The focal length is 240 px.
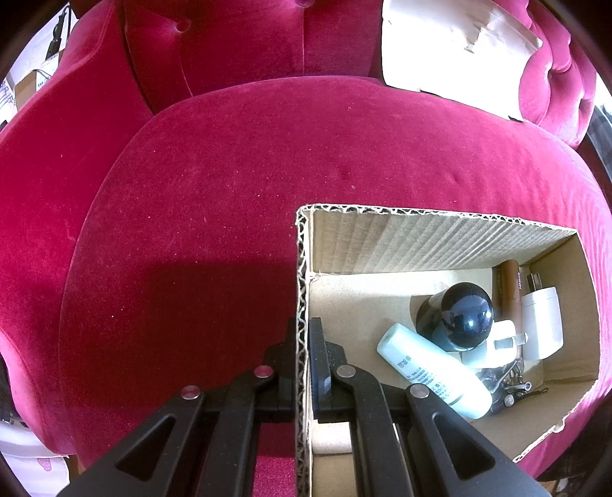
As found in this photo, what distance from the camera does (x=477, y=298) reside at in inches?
3.90

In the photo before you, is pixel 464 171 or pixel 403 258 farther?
pixel 464 171

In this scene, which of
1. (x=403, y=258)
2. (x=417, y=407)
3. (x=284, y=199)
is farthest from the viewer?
(x=284, y=199)

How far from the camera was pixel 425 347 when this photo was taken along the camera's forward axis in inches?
4.33

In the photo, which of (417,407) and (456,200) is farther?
(456,200)

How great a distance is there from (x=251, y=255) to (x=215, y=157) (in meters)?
0.121

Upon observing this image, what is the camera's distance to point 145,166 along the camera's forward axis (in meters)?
0.216

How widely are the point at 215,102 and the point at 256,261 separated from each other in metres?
0.255

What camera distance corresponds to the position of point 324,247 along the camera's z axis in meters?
0.126

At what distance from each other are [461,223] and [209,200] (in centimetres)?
18.8

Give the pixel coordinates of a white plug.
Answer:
(541, 321)

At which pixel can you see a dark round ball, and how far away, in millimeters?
(467, 315), 97 millimeters

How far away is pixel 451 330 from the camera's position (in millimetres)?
102

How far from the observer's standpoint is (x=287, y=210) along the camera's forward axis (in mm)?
179

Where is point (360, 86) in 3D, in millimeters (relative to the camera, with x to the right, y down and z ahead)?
(77, -235, 244)

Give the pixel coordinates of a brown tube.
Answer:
[511,291]

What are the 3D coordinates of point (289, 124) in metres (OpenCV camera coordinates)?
(-0.014, -0.145, 0.220)

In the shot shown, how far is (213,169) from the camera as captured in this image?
0.203m

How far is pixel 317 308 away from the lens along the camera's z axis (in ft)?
0.488

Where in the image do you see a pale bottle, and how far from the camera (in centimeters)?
(432,369), 10.2 centimeters

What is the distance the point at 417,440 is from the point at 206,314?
149 mm

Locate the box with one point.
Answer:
(440, 243)
